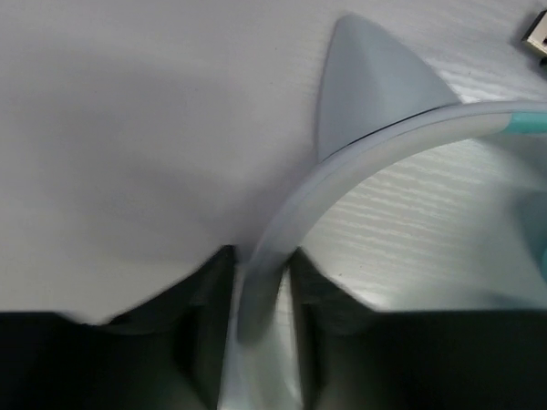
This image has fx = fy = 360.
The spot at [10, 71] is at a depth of 13 cm.
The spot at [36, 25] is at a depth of 13 cm.
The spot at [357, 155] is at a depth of 12 cm.
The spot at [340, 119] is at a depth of 13 cm.
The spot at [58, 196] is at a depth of 14 cm.
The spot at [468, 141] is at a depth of 13 cm.
